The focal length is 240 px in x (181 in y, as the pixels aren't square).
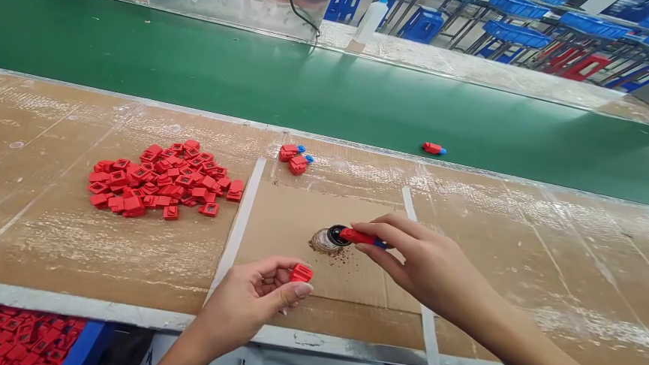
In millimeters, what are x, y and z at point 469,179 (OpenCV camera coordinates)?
(293, -13, 592)

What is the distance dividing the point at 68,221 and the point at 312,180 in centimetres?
35.2

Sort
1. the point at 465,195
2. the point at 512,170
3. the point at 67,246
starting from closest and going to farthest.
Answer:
the point at 67,246, the point at 465,195, the point at 512,170

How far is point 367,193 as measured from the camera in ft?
1.468

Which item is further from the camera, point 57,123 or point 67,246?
point 57,123

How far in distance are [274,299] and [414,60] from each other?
1193 mm

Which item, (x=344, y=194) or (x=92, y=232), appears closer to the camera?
(x=92, y=232)

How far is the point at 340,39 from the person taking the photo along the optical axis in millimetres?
966

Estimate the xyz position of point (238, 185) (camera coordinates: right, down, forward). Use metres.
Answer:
(-0.128, 0.007, 0.342)

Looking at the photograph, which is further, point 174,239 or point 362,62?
point 362,62

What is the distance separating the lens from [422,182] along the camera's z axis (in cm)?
52.2

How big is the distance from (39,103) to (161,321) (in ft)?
1.647

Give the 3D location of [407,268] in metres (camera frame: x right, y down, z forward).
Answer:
(0.073, 0.104, 0.255)

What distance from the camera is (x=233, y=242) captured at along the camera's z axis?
30.3 centimetres

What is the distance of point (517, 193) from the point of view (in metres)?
0.618

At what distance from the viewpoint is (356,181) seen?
45.7cm

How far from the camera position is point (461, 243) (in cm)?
46.3

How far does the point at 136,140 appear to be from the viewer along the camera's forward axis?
13.19 inches

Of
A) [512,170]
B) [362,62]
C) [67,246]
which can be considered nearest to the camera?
[67,246]

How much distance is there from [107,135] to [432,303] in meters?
0.510

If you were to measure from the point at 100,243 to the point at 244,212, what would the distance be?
0.182m

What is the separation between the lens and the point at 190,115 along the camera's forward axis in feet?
1.345

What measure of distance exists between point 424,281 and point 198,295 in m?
0.230
